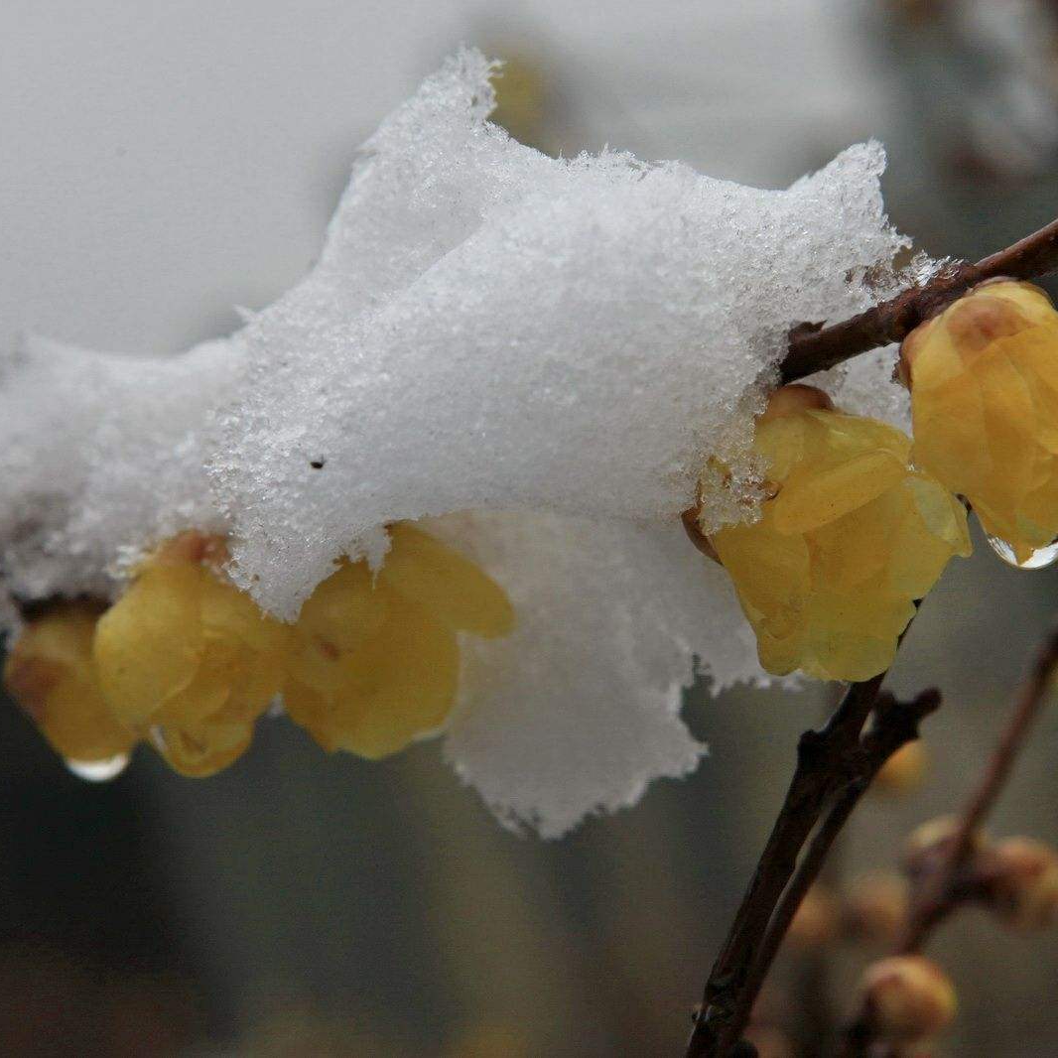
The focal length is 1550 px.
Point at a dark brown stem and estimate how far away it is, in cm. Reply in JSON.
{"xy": [1026, 253], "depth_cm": 10.1}
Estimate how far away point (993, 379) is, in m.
0.095
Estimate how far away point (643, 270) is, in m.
0.103
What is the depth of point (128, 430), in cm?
13.8
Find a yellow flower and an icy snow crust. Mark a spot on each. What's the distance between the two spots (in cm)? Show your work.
Yellow flower: at (836, 539), depth ≈ 10.2 cm
Icy snow crust: at (462, 425), depth ≈ 10.5 cm
Difference across the image ≈ 2.6 cm
Depth difference = 10.5 - 10.2 = 0.3 cm
Straight-line distance = √(difference across the image² + depth difference²) = √(2.6² + 0.3²) = 2.6 cm
